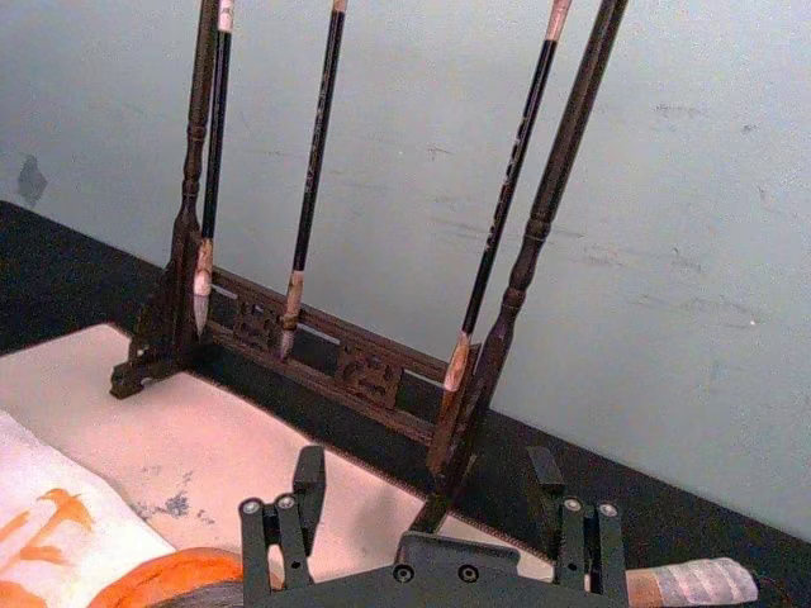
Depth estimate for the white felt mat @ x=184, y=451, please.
34.5 cm
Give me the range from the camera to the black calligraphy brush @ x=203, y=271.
36.2 cm
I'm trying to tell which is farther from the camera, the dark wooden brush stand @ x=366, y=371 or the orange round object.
The dark wooden brush stand
